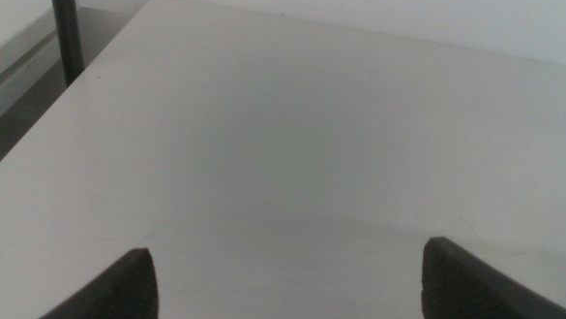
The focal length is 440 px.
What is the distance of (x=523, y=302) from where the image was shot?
0.08m

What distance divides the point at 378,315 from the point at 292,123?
189 mm

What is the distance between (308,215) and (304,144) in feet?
0.26

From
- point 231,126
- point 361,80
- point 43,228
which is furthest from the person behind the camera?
point 361,80

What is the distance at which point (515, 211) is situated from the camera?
1.138 feet

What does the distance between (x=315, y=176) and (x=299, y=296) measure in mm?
109

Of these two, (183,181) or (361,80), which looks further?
(361,80)

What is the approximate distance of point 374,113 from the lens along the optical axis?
1.392 feet

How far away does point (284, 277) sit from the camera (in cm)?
26.8

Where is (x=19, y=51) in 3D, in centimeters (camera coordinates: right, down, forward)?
(-25.2, -10.3, 41.9)

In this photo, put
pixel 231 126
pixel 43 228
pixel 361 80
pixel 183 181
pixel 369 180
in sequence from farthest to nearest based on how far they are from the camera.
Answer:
pixel 361 80 → pixel 231 126 → pixel 369 180 → pixel 183 181 → pixel 43 228

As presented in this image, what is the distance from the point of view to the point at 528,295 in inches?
3.41

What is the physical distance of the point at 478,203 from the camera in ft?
1.14

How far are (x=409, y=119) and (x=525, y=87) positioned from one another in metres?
0.20

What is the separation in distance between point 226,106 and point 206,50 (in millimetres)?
109

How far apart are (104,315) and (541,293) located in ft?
0.95

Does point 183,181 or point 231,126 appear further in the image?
point 231,126

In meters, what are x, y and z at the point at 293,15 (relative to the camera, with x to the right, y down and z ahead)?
(0.014, -0.187, 0.575)

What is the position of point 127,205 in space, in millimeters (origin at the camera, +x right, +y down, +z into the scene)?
(-105, 31, 294)

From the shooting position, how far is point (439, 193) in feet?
1.14

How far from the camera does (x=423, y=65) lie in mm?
532

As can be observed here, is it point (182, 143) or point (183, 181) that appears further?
point (182, 143)

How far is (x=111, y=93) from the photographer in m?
0.39
